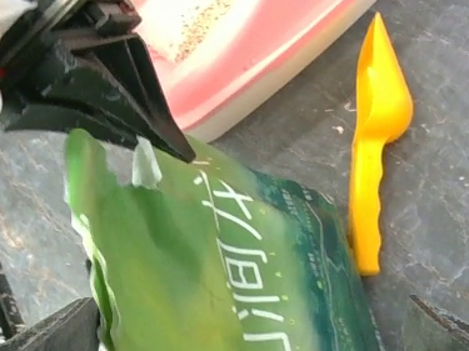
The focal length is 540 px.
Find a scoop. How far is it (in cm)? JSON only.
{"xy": [383, 104], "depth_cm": 44.2}
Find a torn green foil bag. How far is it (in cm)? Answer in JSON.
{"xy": [239, 334], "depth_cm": 25.8}
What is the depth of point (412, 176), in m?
0.475
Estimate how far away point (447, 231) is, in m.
0.454
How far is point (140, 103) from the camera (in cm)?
30.7
